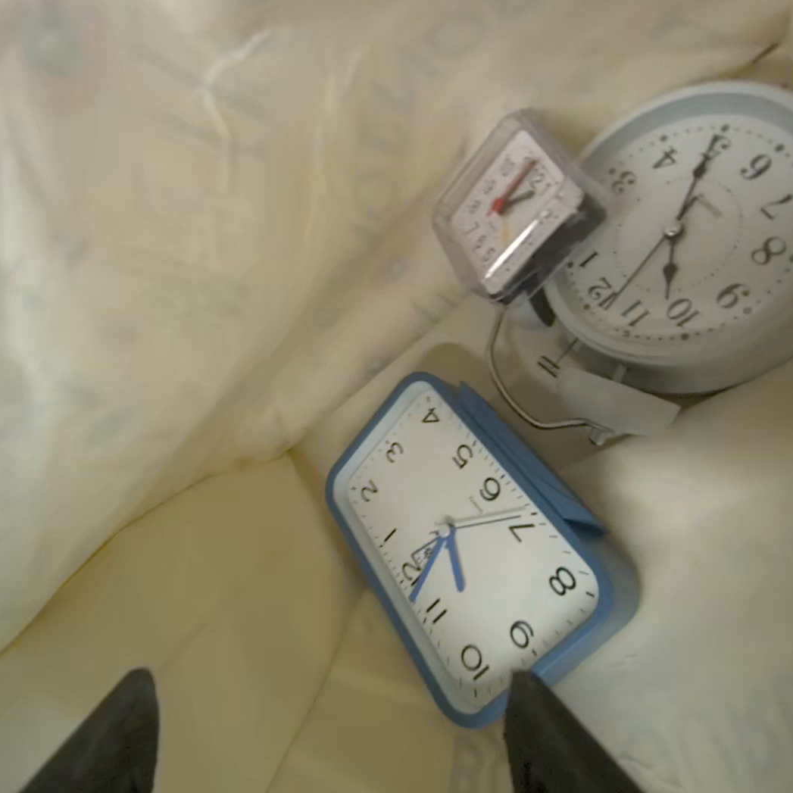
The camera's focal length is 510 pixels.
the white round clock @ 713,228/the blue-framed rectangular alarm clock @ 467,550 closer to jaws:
the blue-framed rectangular alarm clock
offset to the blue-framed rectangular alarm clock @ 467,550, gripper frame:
right by 6.5 cm / down by 7.6 cm / forward by 13.1 cm
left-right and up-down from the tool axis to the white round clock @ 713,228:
right by 14.9 cm / up by 6.0 cm
